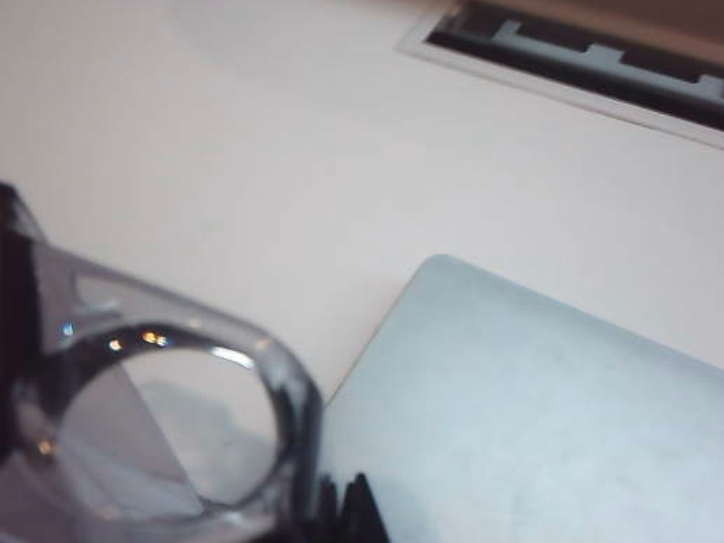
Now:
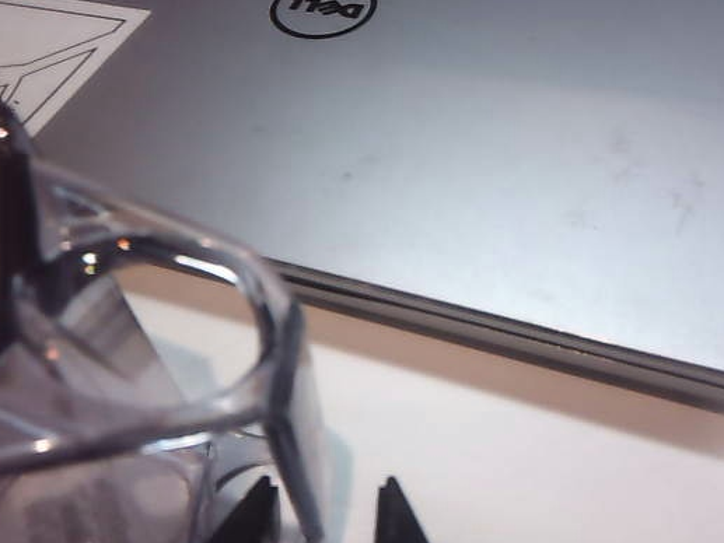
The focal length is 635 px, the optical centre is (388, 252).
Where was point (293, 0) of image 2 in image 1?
out of view
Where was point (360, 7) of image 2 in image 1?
out of view
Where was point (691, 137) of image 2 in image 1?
out of view
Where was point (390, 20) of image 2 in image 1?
out of view
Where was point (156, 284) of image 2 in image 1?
out of view
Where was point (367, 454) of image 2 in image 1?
out of view
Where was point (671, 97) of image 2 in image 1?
out of view
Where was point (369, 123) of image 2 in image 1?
out of view
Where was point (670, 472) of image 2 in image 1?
out of view
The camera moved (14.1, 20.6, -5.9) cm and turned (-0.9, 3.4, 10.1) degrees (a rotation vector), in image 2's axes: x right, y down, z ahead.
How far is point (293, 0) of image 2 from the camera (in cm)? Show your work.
Match in image 1: out of view, so can't triangulate
Depth by eye ~ 24.2 cm
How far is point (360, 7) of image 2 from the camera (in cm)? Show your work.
Match in image 1: out of view, so can't triangulate
Depth by eye ~ 23.6 cm
